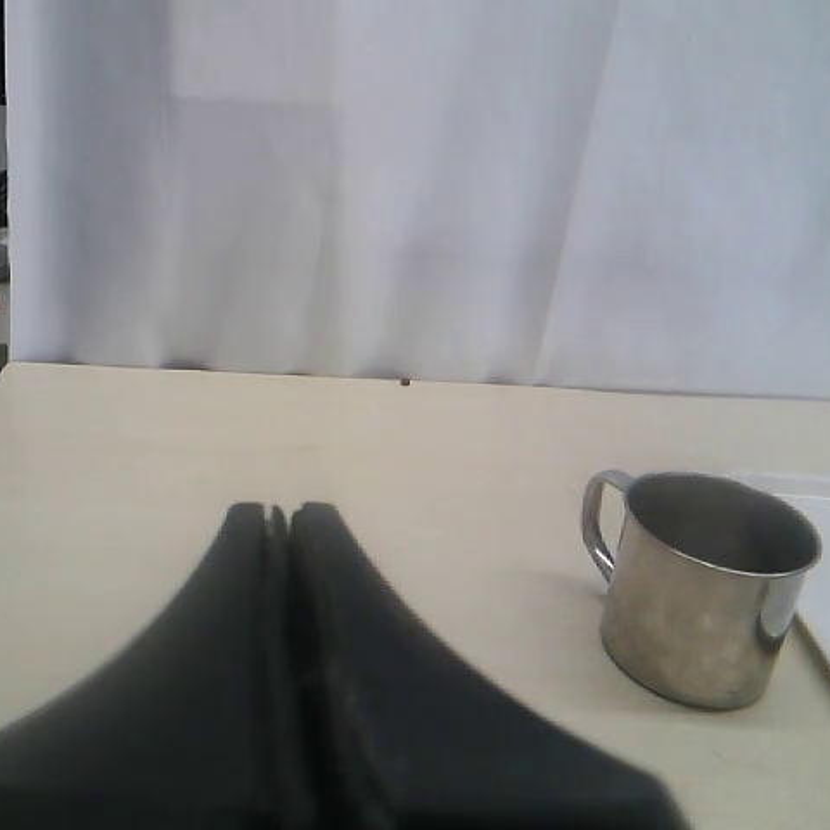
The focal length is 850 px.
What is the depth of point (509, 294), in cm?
66.9
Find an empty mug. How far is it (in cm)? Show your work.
Position in the image: (701, 590)
Edge pixels: (643, 685), (720, 477)
Span in the image = sqrt((720 - 643)^2 + (685 - 477)^2) = 222 px
Real span ≈ 10.5 cm
Depth = focal length * real span / span in the image = 850 * 10.5 / 222 = 40.2 cm
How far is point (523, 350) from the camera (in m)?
0.690
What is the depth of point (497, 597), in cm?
45.9
